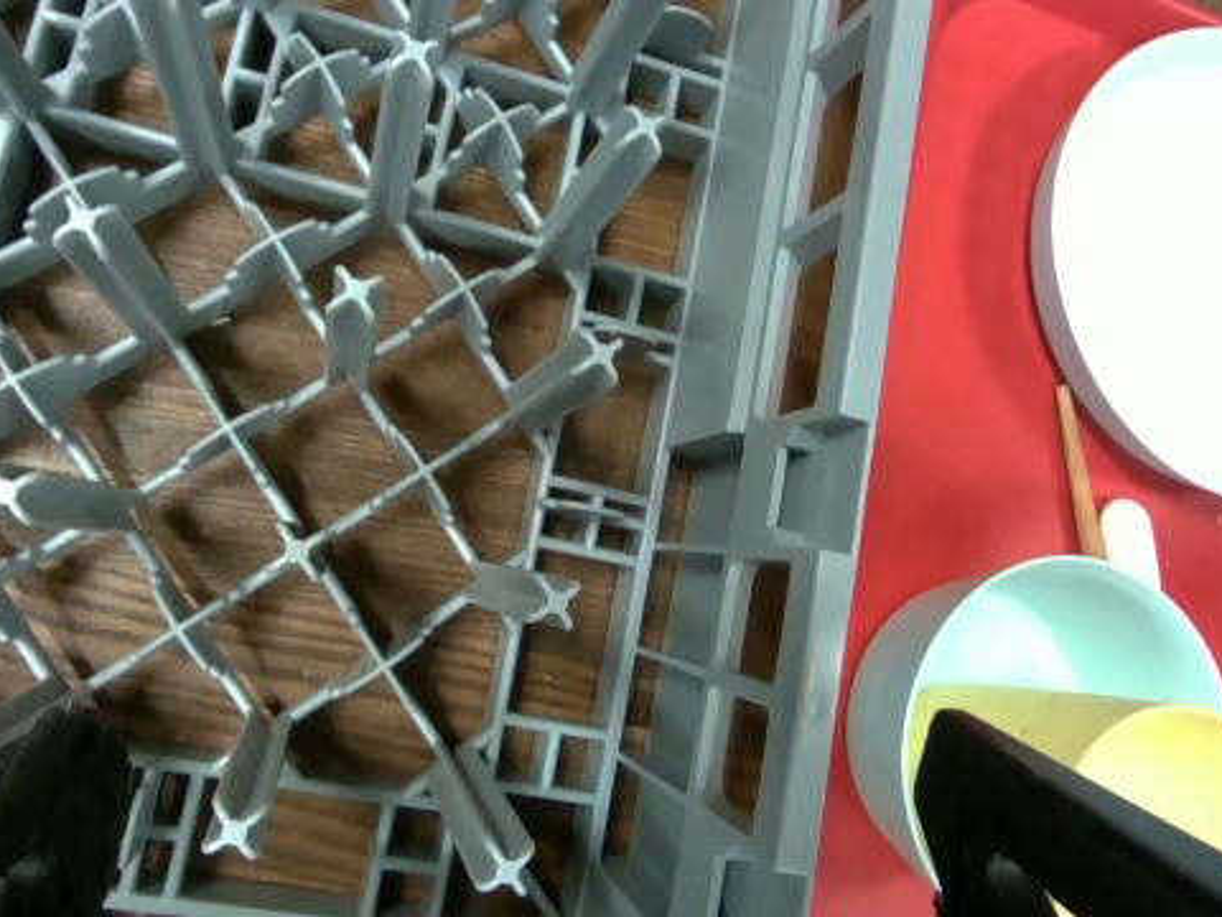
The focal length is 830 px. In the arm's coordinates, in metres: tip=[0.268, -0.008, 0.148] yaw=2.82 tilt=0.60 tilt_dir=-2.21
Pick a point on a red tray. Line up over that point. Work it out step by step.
Red tray: at (966, 497)
Going straight down, the gripper lands at: (416, 638)
Error right in the picture ≈ 0.197 m
Error up in the picture ≈ 0.046 m
Picture right, in the arm's axes = (cos(yaw), sin(yaw)) = (cos(2.82), sin(2.82)) = (-0.949, 0.316)
Picture up, in the arm's axes = (-sin(yaw), cos(yaw)) = (-0.316, -0.949)
Move = error right × picture right + error up × picture up = 0.197 × (-0.949, 0.316) + 0.046 × (-0.316, -0.949) = (-0.201, 0.019) m
Target = tip + move = (0.268, -0.008) + (-0.201, 0.019) = (0.067, 0.011) m
Distance to move = √((-0.201)² + 0.019²) = 0.202 m
Lined up to begin with (within 0.02 m)? 0.202 ≥ 0.02, so no
